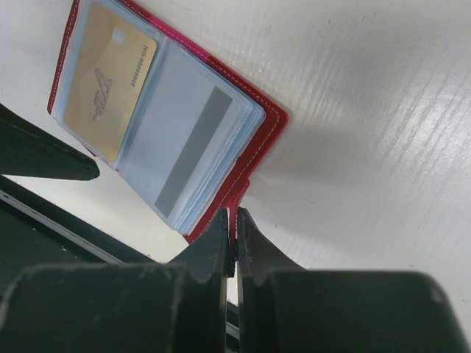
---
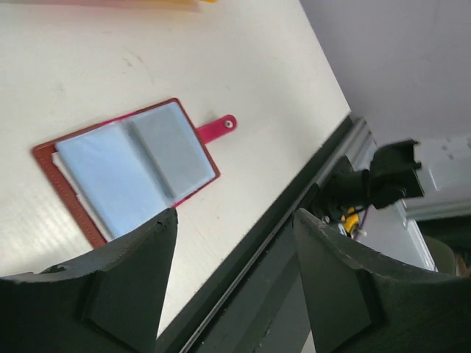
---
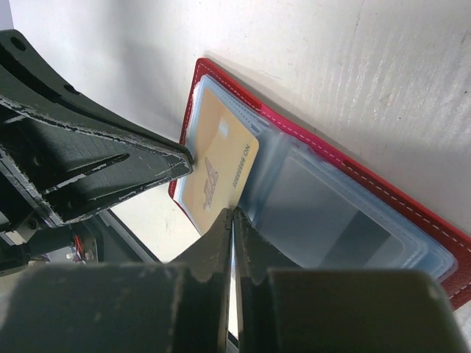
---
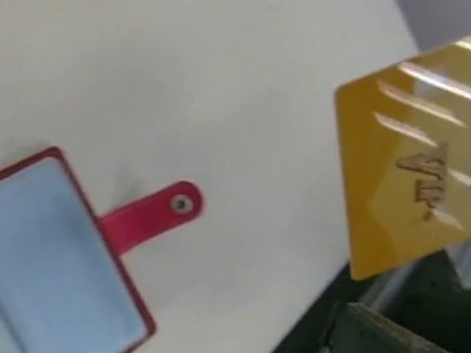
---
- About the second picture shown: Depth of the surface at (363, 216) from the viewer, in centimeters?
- 58.6 cm
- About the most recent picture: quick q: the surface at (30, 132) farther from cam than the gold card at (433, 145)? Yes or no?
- yes
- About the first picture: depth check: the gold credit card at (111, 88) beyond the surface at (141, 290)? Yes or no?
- yes
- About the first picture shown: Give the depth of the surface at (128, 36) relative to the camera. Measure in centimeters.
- 17.1 cm
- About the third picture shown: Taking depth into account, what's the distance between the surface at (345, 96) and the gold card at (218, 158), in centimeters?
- 7.4 cm
